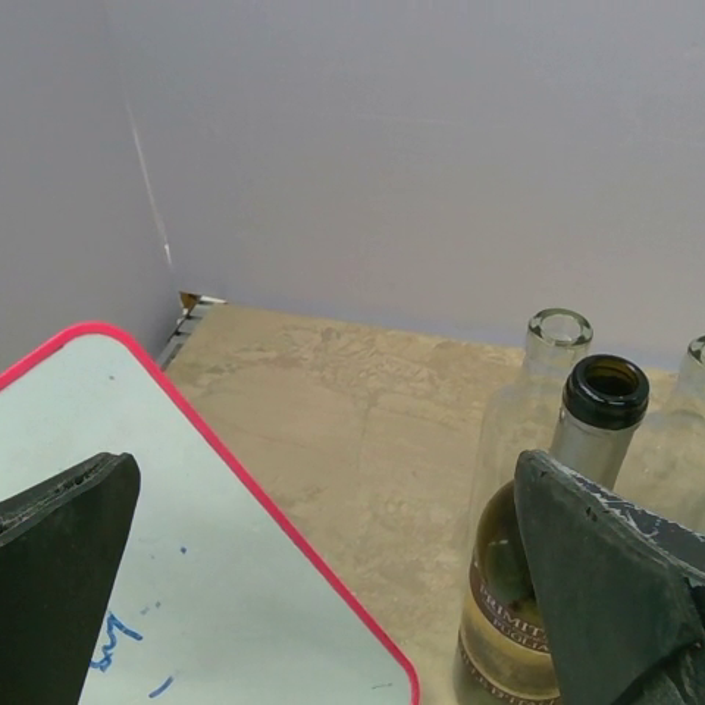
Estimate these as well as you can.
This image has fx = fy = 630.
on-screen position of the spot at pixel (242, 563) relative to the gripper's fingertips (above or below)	below
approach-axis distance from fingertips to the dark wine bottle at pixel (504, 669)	1.5 cm
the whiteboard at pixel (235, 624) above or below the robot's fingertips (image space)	below
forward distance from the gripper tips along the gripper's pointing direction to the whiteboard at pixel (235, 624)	3.5 cm
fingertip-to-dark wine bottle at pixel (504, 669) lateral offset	right by 8.1 cm
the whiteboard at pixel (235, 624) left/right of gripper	left
